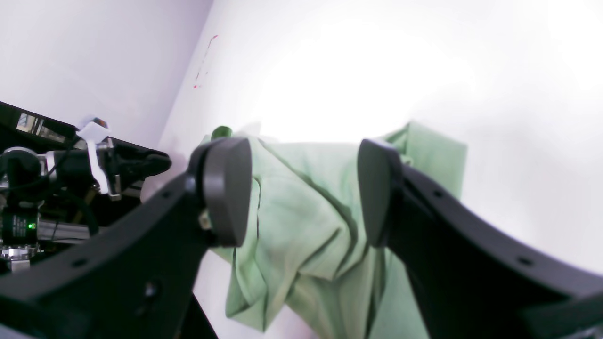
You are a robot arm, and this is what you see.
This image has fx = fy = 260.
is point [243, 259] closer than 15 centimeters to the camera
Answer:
nope
